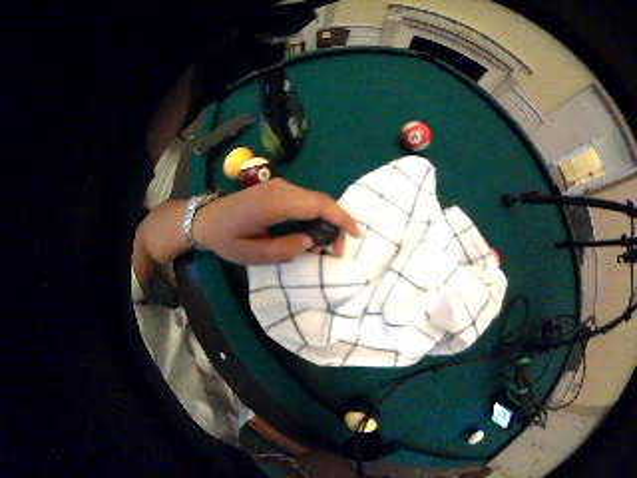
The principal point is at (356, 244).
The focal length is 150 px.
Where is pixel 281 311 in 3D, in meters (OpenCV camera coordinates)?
(-0.098, 0.089, 0.175)

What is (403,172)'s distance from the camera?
9.00 inches

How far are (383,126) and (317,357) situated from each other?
0.41m

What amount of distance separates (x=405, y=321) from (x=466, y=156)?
380mm

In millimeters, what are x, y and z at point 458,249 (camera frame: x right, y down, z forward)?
(166, 9, 214)

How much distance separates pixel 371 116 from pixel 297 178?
0.715ft

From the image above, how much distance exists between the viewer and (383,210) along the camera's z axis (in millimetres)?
217

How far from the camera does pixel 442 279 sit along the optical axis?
6.47 inches

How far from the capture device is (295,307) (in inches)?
6.97

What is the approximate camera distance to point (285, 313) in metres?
0.17

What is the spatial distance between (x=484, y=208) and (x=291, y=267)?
1.243 feet

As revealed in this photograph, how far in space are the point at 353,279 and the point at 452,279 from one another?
0.409 feet

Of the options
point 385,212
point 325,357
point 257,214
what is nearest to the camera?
point 257,214

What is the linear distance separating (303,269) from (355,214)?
4.05 inches

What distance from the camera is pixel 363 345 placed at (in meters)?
0.16

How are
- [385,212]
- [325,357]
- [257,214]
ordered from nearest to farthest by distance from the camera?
[257,214] < [325,357] < [385,212]

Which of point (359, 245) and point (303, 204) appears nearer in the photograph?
point (303, 204)

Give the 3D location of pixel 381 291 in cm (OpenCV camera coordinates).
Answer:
(2.9, 5.6, 17.0)

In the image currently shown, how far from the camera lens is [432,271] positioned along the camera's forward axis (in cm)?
16.8

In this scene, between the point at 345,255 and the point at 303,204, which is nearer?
the point at 303,204

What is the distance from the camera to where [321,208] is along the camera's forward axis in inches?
4.93

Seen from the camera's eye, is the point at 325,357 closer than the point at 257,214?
No

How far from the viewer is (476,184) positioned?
10.19 inches
